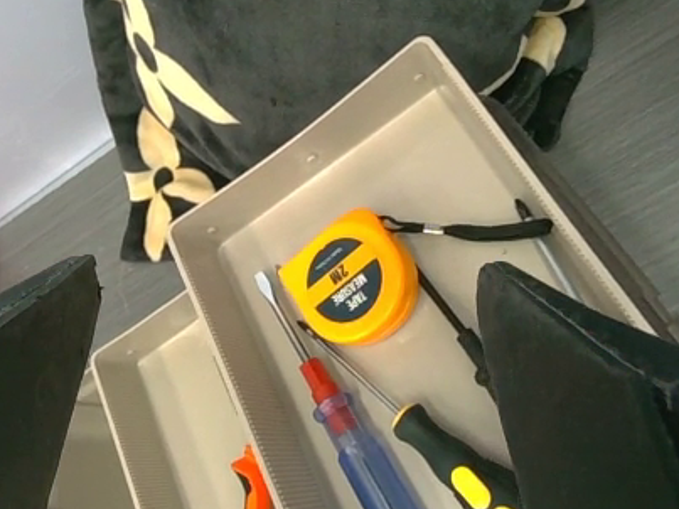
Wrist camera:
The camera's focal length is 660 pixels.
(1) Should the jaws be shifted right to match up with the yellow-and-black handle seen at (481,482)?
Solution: Yes
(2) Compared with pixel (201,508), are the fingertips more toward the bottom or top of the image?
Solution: Top
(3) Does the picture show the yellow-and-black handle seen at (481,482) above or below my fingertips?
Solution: Below
